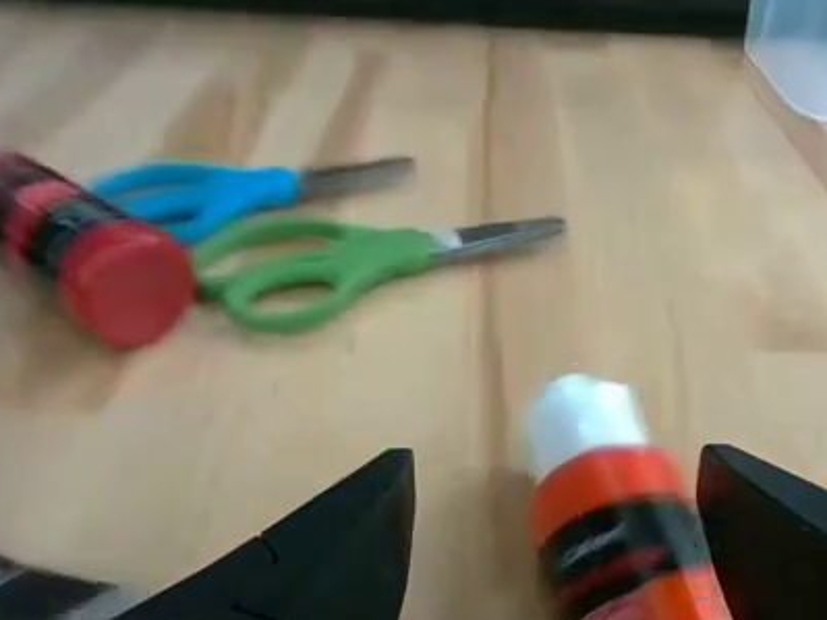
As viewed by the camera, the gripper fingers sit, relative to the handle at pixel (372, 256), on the right.
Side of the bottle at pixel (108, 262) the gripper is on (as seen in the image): right
